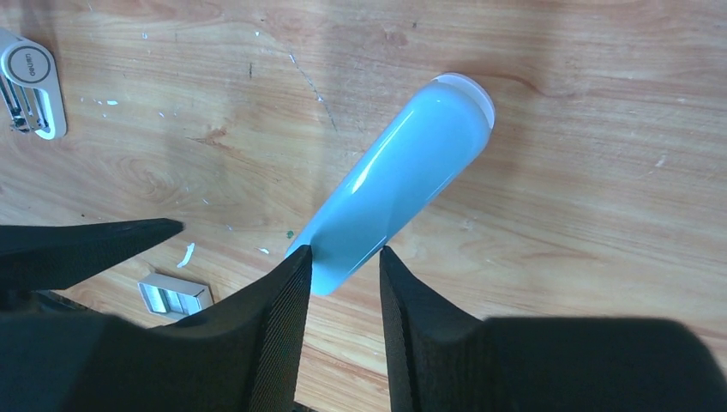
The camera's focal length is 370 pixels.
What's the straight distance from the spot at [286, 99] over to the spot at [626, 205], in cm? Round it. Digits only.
15

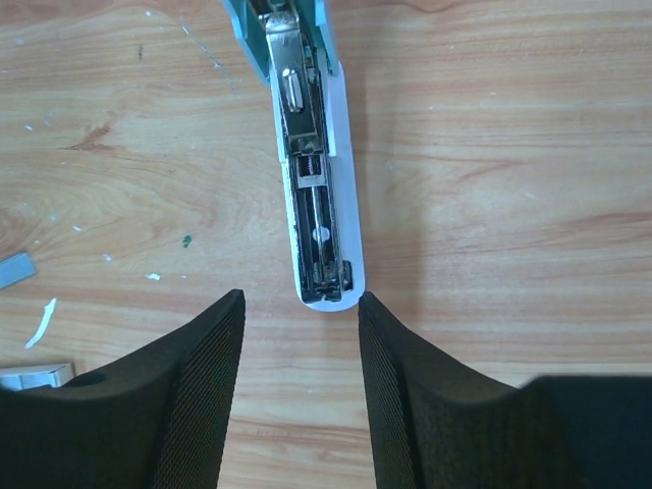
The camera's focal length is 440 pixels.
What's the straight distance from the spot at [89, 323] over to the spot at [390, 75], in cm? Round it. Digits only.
19

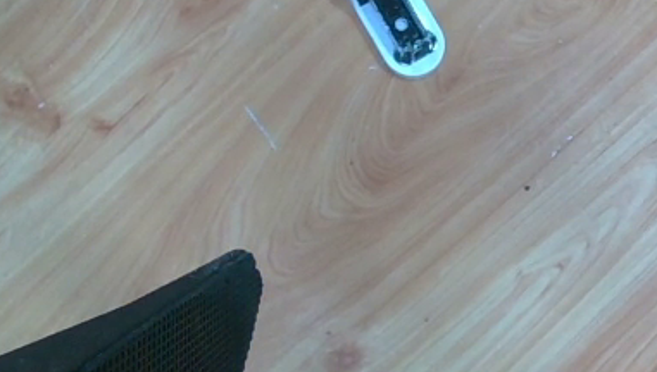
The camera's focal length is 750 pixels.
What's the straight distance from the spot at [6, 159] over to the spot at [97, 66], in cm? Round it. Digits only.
5

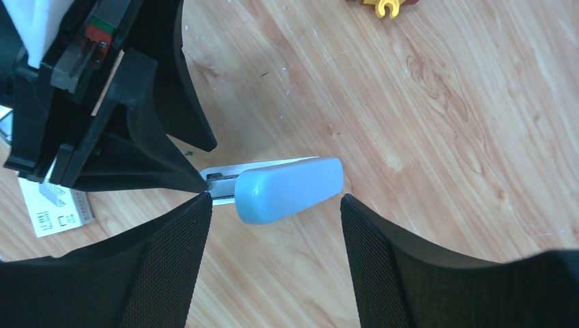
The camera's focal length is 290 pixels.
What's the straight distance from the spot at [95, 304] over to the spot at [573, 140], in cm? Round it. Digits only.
41

